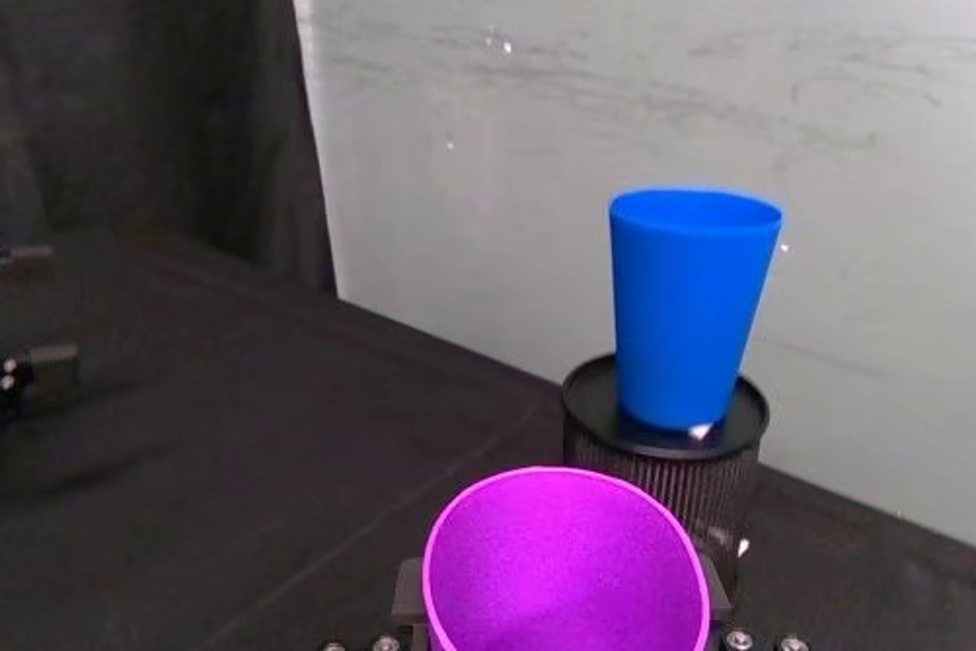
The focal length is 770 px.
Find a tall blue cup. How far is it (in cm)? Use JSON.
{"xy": [692, 250], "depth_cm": 26.0}
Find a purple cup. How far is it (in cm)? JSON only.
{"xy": [563, 581], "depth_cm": 17.1}
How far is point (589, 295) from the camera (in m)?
0.84
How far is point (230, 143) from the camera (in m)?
0.92
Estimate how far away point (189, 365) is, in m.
0.54
